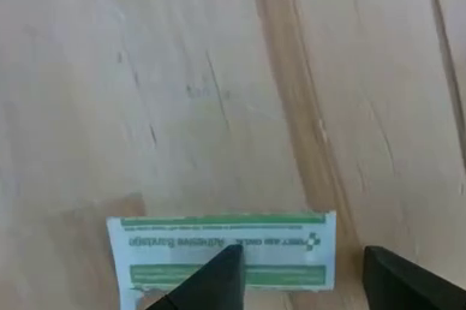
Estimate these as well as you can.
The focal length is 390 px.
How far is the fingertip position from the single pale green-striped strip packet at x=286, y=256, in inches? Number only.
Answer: 0.6
